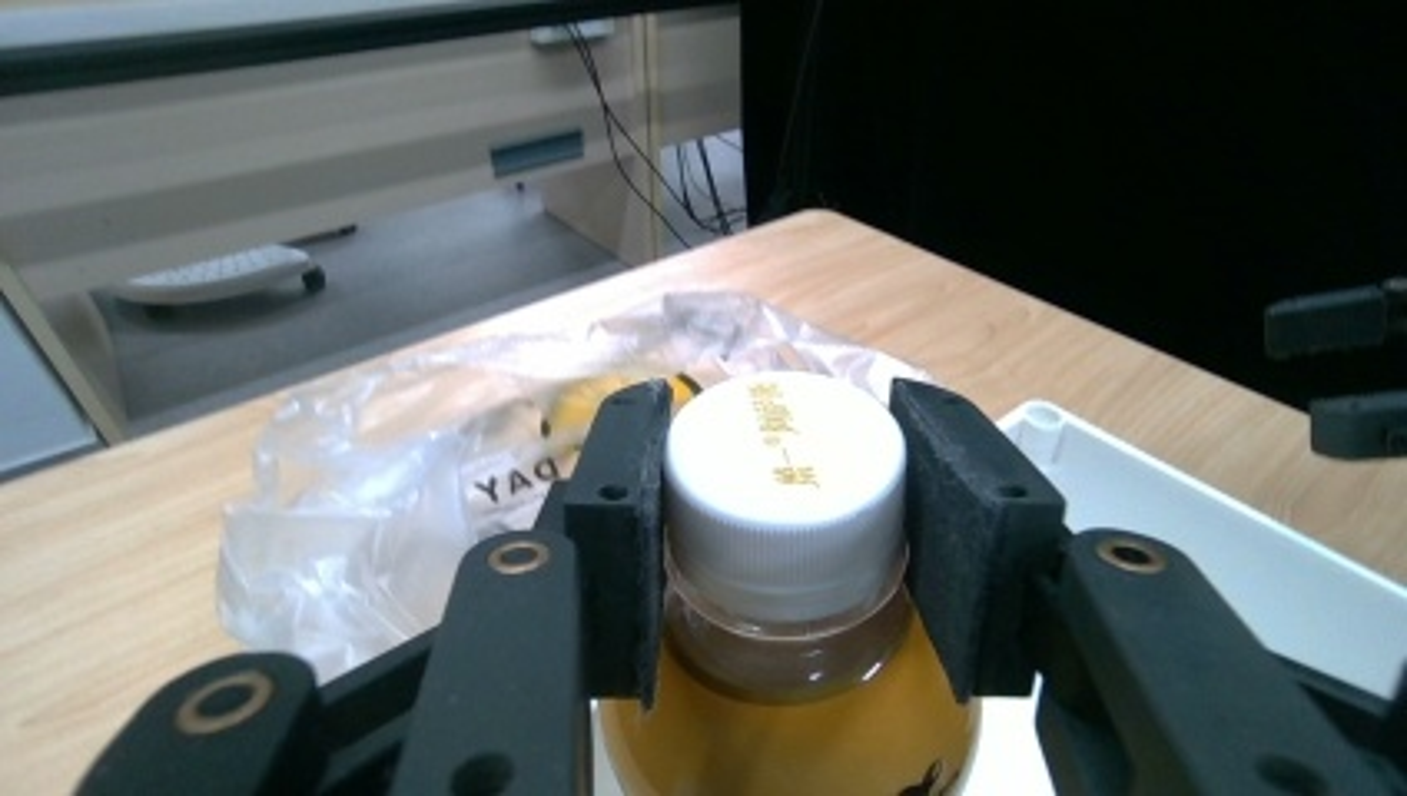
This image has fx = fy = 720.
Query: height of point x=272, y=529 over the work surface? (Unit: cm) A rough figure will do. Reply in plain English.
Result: Its height is 9 centimeters.
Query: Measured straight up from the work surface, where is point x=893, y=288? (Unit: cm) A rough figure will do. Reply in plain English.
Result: Its height is 0 centimeters.
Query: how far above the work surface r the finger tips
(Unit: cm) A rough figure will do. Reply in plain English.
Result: I'd estimate 20 centimeters.
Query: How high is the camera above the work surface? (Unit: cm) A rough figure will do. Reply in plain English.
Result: It's 28 centimeters up.
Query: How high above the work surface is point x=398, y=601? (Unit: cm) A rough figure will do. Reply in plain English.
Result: It's 7 centimeters up.
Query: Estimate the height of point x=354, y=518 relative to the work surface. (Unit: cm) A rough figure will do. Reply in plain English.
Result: Its height is 9 centimeters.
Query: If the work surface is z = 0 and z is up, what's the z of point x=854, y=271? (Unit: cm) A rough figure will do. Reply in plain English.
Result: It's 0 centimeters up.
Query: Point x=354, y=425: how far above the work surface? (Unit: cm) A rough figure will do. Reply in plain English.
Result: Its height is 7 centimeters.
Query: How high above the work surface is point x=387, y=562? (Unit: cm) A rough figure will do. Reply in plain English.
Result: Its height is 7 centimeters.
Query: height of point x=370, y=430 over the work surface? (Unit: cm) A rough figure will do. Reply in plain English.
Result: Its height is 6 centimeters.
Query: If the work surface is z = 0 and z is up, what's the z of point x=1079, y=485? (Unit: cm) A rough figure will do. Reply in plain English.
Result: Its height is 5 centimeters.
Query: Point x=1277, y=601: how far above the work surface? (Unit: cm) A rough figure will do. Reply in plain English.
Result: It's 5 centimeters up.
